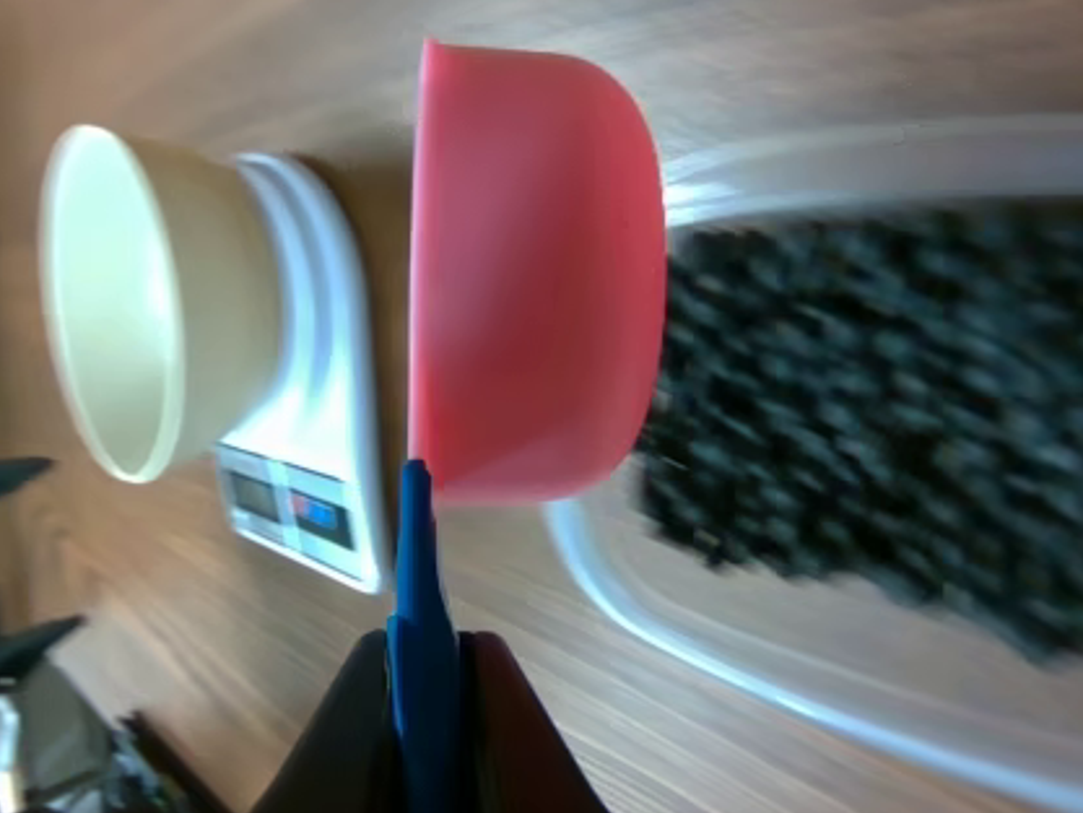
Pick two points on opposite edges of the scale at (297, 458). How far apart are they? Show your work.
Real size ≈ 21.6 cm
Edges: (280, 157), (304, 564)
Size in the image = sqrt((304 - 280)^2 + (564 - 157)^2) = 408 px
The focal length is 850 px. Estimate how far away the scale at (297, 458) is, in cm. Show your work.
Depth = focal length * real size / size in the image = 850 * 21.6 / 408 = 45.0 cm
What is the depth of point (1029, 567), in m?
0.175
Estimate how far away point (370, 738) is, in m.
0.068
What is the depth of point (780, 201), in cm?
18.9
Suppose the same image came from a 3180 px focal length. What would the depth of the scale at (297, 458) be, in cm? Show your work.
Depth = focal length * real size / size in the image = 3180 * 21.6 / 408 = 168.4 cm
